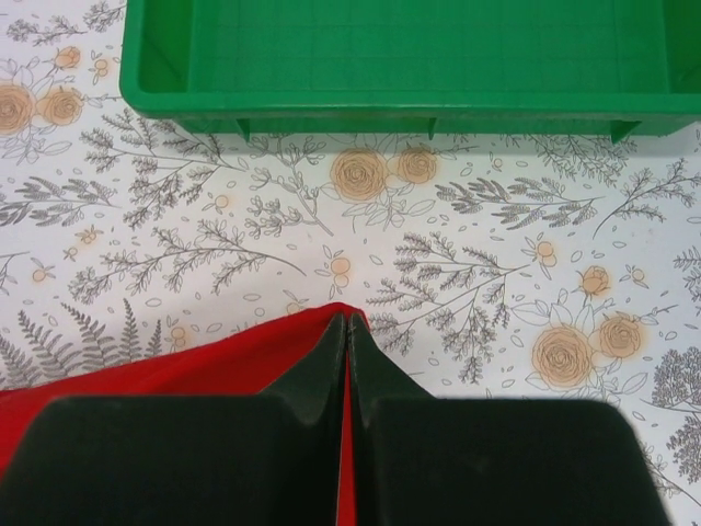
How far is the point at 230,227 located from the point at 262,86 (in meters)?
0.11

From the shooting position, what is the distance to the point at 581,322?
28.3 cm

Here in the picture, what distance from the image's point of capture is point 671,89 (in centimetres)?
30.1

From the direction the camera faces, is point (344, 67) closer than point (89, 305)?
No

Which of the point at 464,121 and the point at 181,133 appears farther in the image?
the point at 181,133

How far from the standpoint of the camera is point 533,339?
281 mm

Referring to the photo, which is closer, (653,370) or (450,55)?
(653,370)

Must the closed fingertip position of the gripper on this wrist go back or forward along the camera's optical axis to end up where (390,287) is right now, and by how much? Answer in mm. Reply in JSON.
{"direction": "forward", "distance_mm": 138}

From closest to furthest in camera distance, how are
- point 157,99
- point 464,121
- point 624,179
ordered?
1. point 157,99
2. point 464,121
3. point 624,179

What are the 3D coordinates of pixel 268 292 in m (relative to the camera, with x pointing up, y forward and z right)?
(-0.016, 0.288, -0.055)

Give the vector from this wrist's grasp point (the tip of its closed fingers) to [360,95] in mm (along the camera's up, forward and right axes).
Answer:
(115, 91, 7)

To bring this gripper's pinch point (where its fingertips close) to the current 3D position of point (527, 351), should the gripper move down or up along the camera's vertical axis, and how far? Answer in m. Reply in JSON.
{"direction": "down", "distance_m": 0.035}

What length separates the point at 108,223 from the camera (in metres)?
0.30

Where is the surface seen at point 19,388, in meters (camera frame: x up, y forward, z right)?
(-0.080, 0.281, -0.219)

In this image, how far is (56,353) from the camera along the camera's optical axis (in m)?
0.28

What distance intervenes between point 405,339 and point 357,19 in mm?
234

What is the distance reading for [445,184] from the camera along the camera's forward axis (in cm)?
29.7

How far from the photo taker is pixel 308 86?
0.31 metres

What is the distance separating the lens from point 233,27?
0.31 m

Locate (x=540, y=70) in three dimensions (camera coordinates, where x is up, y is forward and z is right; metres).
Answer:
(0.141, 0.306, 0.136)

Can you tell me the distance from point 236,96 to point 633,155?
0.27 metres

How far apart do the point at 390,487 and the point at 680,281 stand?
13.22 inches

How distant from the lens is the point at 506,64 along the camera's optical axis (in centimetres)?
30.7

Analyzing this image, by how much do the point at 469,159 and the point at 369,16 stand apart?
0.13m

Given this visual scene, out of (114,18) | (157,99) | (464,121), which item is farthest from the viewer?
(114,18)

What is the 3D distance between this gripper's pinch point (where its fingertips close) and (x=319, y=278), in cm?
14.2

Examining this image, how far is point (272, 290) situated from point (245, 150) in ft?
0.33
